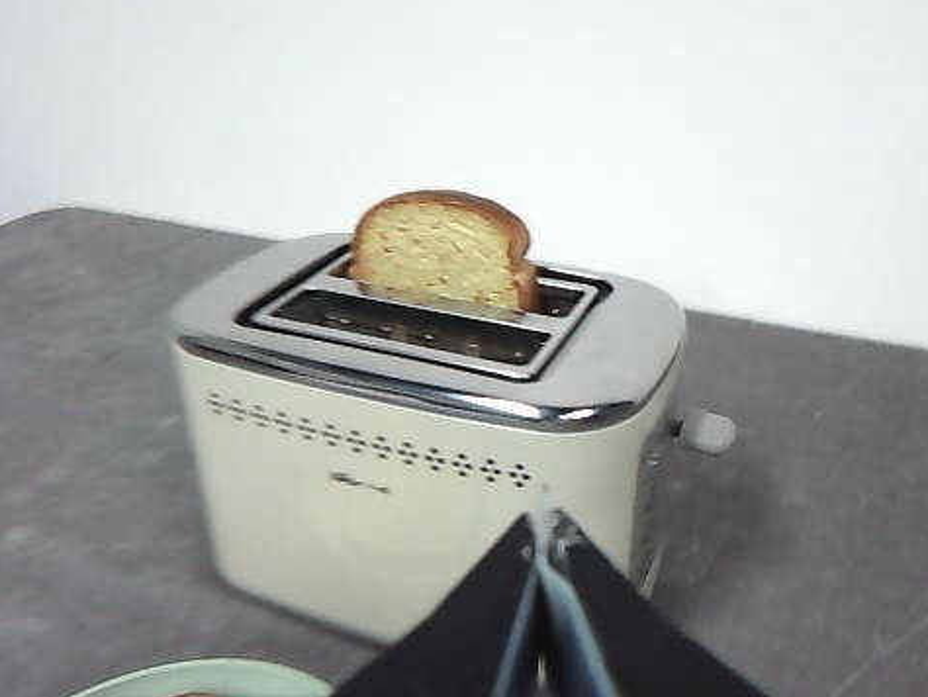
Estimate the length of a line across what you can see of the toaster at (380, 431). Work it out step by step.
Actual size ≈ 24.7 cm
Endpoints: (199, 469), (679, 371)
Size in the image = √((679 - 199)² + (469 - 371)²) = 490 px
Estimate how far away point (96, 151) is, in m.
0.99
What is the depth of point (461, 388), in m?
0.38
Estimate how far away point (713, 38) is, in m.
0.72
